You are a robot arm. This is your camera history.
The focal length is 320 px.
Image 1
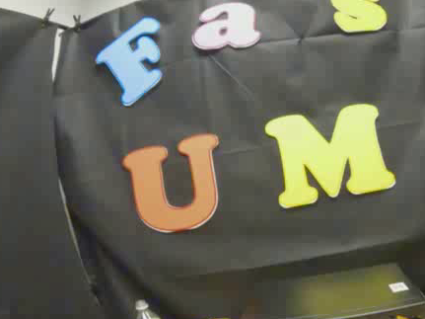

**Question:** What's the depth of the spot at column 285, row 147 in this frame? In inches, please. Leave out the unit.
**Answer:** 37.4

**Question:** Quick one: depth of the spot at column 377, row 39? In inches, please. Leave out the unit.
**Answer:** 37.4

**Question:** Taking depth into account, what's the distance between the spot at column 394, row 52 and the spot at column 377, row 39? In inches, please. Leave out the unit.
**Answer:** 3.0

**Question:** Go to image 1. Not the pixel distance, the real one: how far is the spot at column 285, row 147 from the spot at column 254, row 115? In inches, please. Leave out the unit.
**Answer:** 6.1

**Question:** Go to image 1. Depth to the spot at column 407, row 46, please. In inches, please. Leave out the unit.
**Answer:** 35.9

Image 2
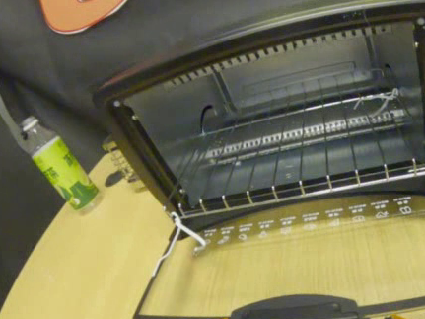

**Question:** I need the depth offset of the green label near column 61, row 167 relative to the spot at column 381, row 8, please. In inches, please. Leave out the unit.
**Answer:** 12.8

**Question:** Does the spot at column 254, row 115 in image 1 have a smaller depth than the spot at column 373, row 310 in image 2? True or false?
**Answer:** false

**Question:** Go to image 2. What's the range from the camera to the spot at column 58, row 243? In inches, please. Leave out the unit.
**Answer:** 19.4

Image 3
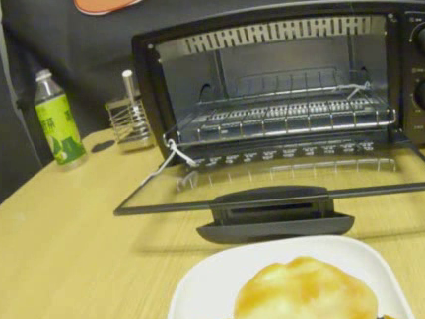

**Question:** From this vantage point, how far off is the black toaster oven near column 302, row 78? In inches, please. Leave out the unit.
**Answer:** 20.0

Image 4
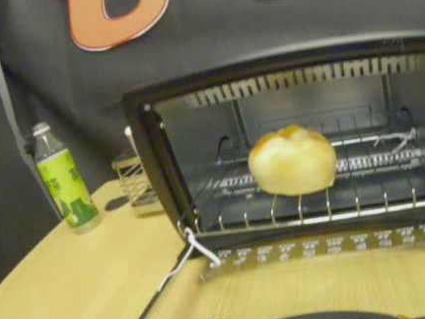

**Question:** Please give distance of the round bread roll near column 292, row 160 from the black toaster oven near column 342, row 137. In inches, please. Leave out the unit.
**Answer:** 8.3

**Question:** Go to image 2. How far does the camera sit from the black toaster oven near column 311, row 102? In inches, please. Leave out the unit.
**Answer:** 16.0

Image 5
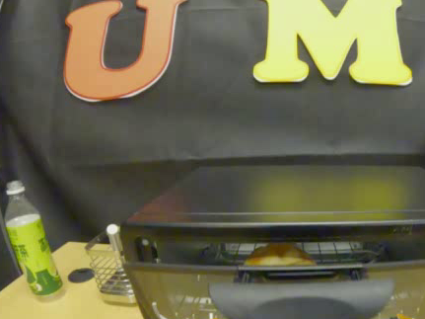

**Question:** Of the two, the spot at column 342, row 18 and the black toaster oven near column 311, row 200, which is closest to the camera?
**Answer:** black toaster oven near column 311, row 200

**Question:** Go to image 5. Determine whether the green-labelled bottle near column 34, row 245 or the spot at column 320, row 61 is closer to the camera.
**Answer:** green-labelled bottle near column 34, row 245

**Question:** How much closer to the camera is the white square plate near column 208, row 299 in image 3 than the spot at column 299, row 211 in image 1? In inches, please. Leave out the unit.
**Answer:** 27.5

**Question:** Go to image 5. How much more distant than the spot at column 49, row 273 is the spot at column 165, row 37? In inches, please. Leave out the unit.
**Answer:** 9.6

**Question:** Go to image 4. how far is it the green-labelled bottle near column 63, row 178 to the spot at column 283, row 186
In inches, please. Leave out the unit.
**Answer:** 14.5

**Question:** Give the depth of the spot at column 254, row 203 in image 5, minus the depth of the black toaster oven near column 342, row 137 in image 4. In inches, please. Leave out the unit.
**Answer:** -6.4

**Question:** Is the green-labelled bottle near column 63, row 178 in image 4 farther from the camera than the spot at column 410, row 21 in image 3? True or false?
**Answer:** true

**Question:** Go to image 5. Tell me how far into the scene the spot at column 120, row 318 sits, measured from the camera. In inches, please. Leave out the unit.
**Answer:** 14.7

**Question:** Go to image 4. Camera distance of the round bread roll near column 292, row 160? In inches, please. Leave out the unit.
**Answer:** 9.4

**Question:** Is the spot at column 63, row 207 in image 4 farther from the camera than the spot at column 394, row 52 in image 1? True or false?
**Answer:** false

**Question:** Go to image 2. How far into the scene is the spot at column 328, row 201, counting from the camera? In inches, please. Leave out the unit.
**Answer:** 11.6

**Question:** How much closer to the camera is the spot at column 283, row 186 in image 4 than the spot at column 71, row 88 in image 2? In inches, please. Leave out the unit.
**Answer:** 18.6

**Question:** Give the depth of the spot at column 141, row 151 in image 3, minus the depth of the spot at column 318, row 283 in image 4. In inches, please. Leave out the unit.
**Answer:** 12.2

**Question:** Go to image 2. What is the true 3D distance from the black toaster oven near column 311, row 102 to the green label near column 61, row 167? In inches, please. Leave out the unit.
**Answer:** 15.7

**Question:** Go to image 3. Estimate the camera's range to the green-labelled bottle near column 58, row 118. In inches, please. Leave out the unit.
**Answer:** 20.4

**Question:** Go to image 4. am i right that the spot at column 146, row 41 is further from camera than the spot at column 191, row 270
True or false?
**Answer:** true

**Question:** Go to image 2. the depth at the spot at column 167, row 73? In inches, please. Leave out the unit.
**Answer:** 9.1

